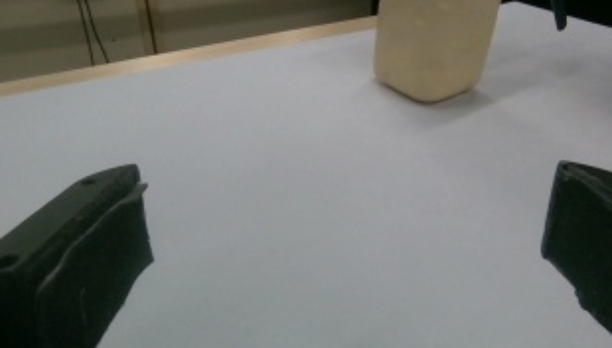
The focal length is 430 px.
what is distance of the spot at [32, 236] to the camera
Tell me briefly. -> 6.4 cm or so.
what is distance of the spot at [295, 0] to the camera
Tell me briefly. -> 172.5 cm or so.
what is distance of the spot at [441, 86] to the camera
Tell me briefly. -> 36.4 cm or so.
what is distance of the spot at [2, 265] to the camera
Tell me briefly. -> 5.9 cm or so.
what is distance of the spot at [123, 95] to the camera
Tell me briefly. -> 38.0 cm or so.
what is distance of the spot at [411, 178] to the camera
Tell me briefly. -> 29.5 cm or so.
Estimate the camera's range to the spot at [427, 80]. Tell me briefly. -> The spot at [427, 80] sits about 36.0 cm away.
